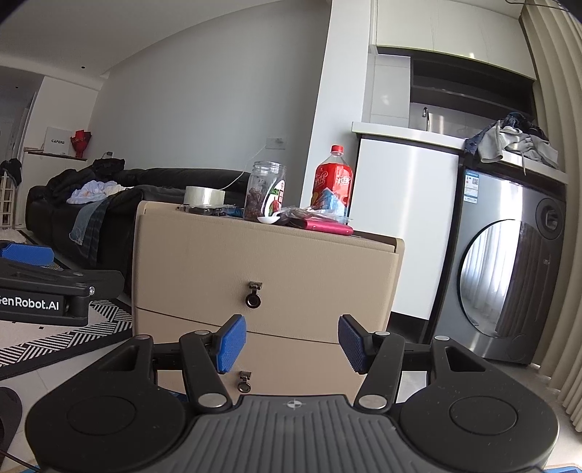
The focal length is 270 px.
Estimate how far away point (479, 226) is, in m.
0.926
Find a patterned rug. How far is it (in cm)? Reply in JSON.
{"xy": [110, 314], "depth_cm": 89.8}
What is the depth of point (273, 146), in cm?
193.2
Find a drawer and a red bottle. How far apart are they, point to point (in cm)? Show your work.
Drawer: pixel (195, 265), depth ≈ 39.6 cm
Red bottle: pixel (332, 186), depth ≈ 61.6 cm
Gap in the image plane ≈ 30.1 cm
Depth gap = 61.6 - 39.6 = 22.0 cm
Straight-line distance = √(gap in the image plane² + depth gap²) = √(30.1² + 22.0²) = 37.3 cm
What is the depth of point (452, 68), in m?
1.218
